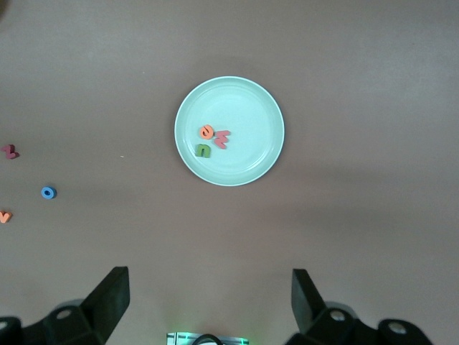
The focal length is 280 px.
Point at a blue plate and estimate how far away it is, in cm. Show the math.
Location: (233, 104)
Endpoints: (190, 92), (268, 170)
Span in pixels = sqrt((268 - 190)^2 + (170 - 92)^2) = 110 px
True span ≈ 19.8 cm
Depth = focal length * true span / span in pixels = 280 * 19.8 / 110 = 50.4 cm
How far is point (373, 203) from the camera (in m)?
0.561
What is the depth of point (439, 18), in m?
0.472
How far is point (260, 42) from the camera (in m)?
0.484
